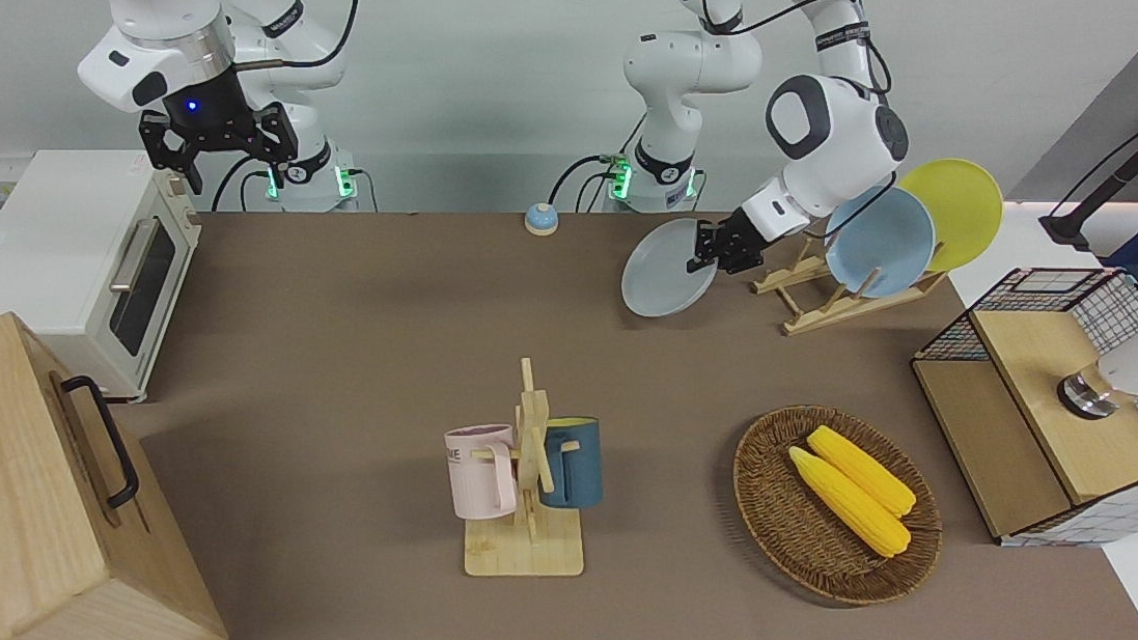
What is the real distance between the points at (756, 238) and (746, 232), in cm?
1.6
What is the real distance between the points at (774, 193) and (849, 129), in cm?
11.6
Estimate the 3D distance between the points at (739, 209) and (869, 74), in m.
0.24
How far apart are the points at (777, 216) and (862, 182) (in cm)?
10.4
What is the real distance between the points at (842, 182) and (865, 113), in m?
0.08
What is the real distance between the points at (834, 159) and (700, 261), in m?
0.27
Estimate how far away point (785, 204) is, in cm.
86.0
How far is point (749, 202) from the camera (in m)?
0.85
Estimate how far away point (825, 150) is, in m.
0.81
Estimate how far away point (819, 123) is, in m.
0.80
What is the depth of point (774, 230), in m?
0.85
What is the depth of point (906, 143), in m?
0.78
